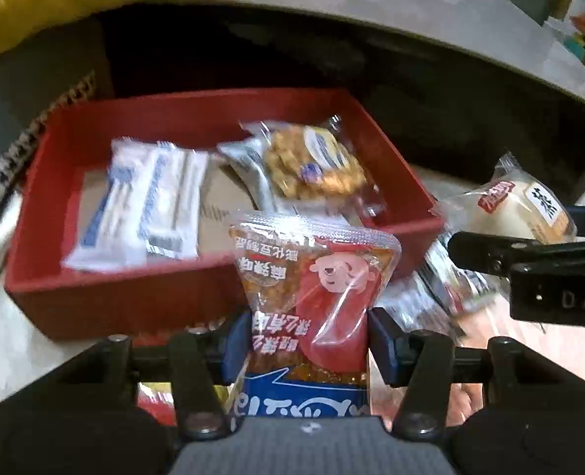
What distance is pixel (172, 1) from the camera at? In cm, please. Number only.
26.8
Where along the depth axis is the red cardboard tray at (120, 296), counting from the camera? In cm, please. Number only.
18.7
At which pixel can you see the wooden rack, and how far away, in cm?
not visible
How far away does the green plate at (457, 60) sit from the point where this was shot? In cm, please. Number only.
no green plate in this image
